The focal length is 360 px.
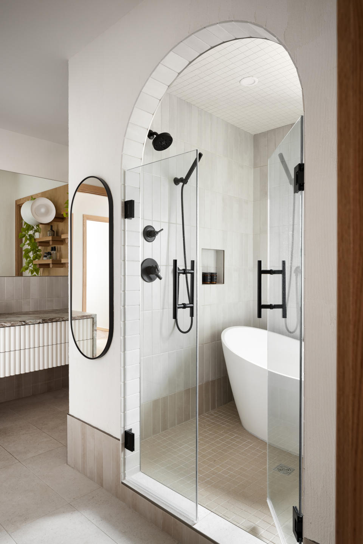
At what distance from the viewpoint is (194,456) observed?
5.79 feet

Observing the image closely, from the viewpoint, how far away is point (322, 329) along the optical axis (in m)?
1.17

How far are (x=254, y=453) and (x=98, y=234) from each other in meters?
1.89

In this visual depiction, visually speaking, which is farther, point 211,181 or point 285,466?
point 211,181

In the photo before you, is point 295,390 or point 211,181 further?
point 211,181

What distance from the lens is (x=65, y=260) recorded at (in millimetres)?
3924

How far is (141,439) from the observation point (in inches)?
80.4

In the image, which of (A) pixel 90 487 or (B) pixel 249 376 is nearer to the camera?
(A) pixel 90 487

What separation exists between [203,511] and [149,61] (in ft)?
7.56

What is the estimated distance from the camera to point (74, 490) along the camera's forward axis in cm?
213

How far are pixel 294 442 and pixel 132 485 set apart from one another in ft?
3.27

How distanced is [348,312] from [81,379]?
2075 millimetres

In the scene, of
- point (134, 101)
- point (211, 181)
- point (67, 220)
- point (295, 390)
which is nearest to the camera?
point (295, 390)

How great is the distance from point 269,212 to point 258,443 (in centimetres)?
181

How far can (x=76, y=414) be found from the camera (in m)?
2.35

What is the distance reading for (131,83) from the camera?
1.96 m

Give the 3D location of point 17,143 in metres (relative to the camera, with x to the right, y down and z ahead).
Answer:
(-1.68, -1.32, 3.70)

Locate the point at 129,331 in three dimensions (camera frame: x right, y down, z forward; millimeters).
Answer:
(-299, 340, 2059)

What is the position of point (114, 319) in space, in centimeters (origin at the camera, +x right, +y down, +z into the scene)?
(-39, 27, 208)

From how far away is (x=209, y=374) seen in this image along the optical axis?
3373mm

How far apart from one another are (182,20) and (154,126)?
1.16 m

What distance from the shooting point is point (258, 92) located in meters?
2.95

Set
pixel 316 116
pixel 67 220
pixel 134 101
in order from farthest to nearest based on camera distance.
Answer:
pixel 67 220 > pixel 134 101 > pixel 316 116
